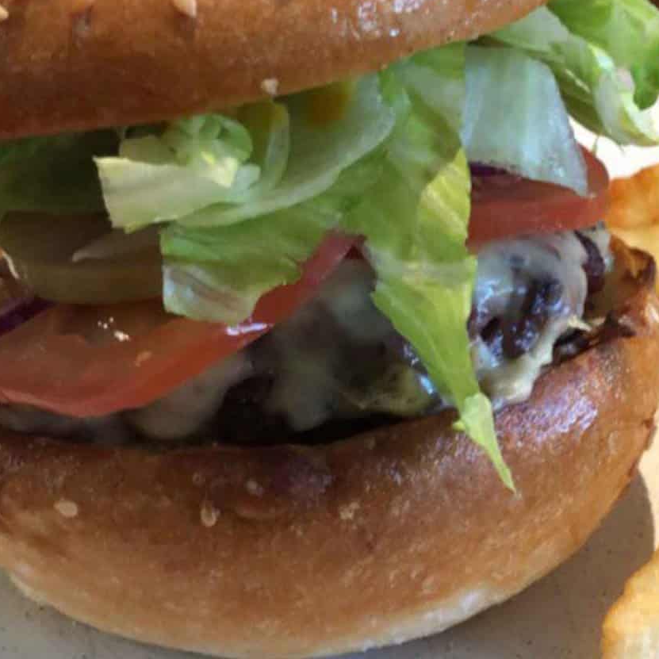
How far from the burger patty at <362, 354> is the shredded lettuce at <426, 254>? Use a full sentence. distance from the shredded lettuce at <426, 254> to the burger patty at <362, 354> is roughly 0.9 inches
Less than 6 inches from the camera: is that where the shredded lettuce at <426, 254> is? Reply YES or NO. NO
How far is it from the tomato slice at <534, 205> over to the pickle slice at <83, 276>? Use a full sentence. The real-world distance between the tomato slice at <534, 205> and the pickle slice at <83, 276> is approximately 2.8 inches.
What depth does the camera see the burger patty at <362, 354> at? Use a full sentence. The burger patty at <362, 354> has a depth from the camera of 10.9 inches.
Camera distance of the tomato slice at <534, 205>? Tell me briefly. The depth of the tomato slice at <534, 205> is 11.3 inches.
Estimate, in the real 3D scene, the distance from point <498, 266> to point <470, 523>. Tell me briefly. Point <498, 266> and point <470, 523> are 1.6 inches apart.
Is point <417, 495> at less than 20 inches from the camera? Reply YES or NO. YES
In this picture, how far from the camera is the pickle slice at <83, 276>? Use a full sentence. The range from the camera to the pickle slice at <83, 276> is 10.5 inches.
